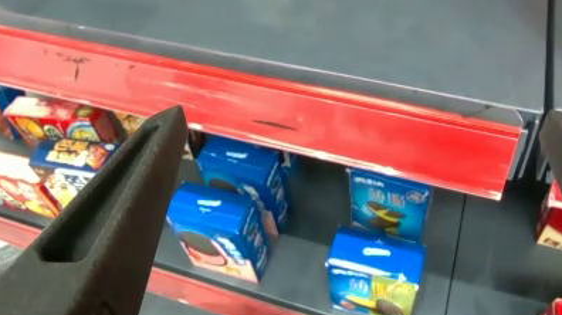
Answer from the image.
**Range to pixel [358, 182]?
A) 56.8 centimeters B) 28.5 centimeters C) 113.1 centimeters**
A

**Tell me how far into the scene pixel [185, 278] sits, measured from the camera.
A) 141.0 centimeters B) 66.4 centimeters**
B

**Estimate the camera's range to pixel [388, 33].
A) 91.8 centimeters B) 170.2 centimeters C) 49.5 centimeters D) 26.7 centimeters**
D

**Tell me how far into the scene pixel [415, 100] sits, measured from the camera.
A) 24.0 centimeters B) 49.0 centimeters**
A

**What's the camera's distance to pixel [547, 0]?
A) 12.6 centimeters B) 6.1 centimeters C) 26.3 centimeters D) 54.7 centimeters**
C

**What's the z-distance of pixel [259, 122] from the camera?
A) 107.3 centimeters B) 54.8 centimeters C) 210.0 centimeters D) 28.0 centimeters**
D

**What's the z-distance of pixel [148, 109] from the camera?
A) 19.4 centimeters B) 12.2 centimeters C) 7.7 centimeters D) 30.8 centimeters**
D

